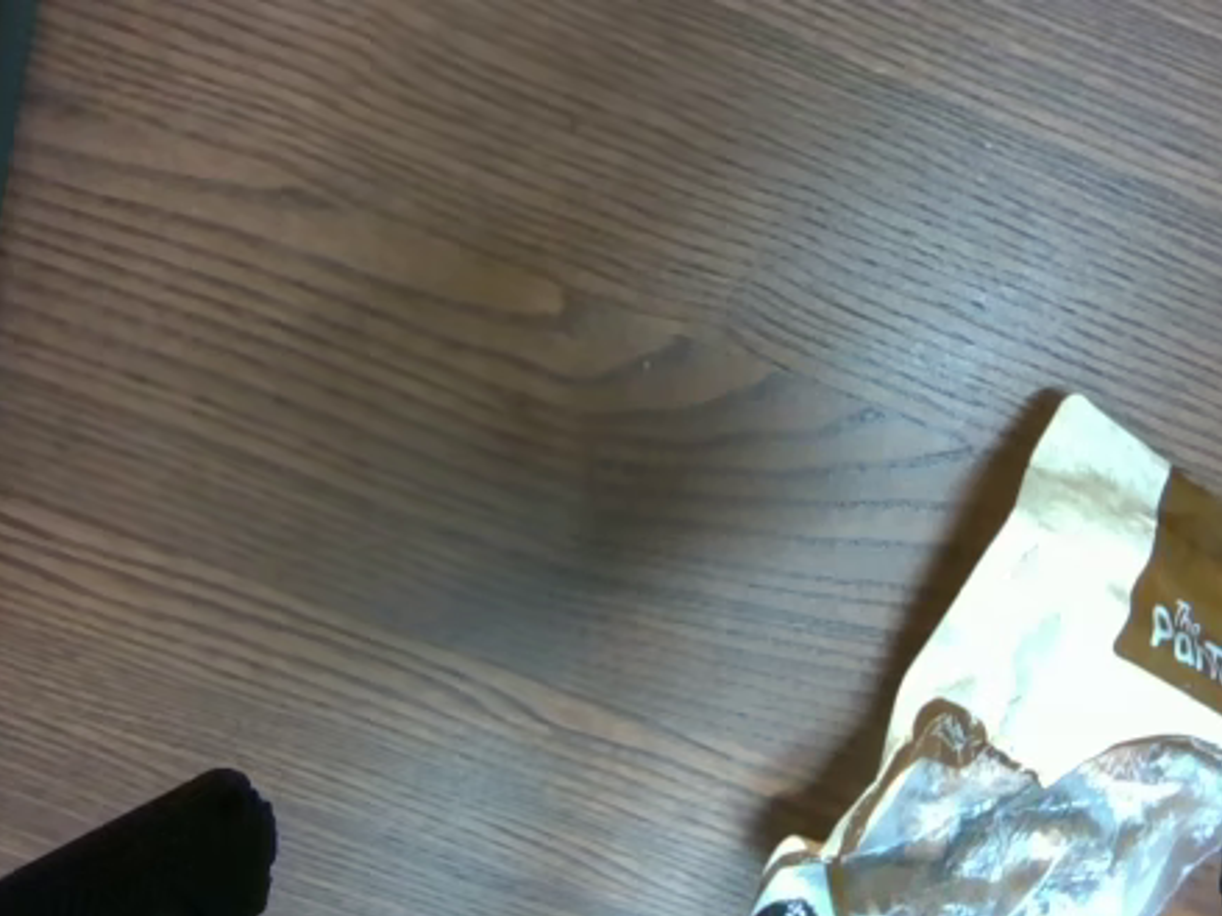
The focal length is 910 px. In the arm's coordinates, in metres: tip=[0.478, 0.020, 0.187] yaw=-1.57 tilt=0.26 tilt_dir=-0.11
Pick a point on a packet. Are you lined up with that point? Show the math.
Packet: pixel (1151, 664)
Going straight down, the gripper lands at: (709, 490)
Gap right in the image ≈ 0.131 m
Gap up in the image ≈ -0.045 m
Image right, in the arm's axes = (cos(yaw), sin(yaw)) = (cos(-1.57), sin(-1.57)) = (0.001, -1.000)
Image up, in the arm's axes = (-sin(yaw), cos(yaw)) = (1.000, 0.001)
Move = gap right × image right + gap up × image up = 0.131 × (0.001, -1.000) + (-0.045) × (1.000, 0.001) = (-0.045, -0.131) m
New position = tip + move = (0.478, 0.020) + (-0.045, -0.131) = (0.433, -0.111) m
Length of the move = √((-0.045)² + (-0.131)²) = 0.139 m
Lined up (within 0.02 m)? 0.139 ≥ 0.02, so no
